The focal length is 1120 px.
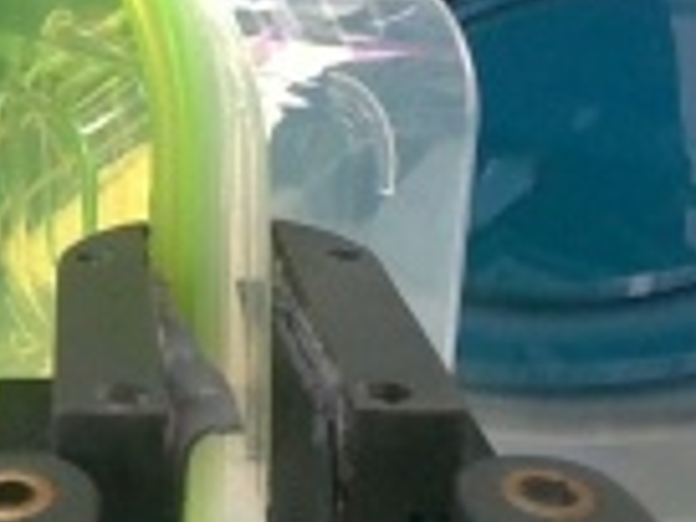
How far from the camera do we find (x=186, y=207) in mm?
92

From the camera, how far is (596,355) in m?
0.200

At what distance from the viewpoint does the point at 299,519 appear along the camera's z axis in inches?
3.34

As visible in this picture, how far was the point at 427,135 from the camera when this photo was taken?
0.161m

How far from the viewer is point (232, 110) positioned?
92mm

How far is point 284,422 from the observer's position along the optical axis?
91 mm

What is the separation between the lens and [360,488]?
77 millimetres

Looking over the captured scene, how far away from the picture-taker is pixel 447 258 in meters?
0.164
